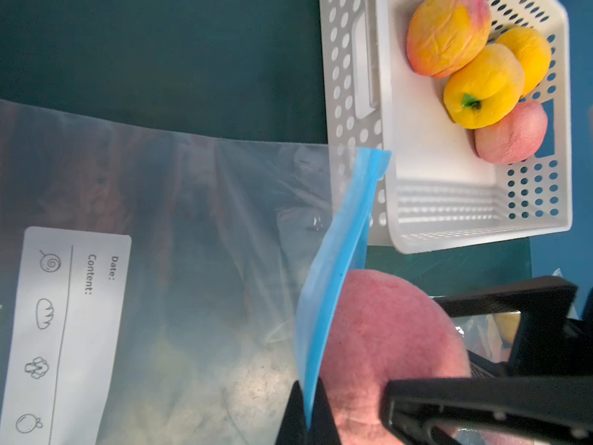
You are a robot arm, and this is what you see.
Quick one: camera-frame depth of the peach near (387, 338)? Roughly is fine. 9 centimetres
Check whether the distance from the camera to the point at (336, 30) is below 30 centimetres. Yes
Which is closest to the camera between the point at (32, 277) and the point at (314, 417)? The point at (314, 417)
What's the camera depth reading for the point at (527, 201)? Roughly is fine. 33 centimetres
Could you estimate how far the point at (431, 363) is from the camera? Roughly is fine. 9 centimetres
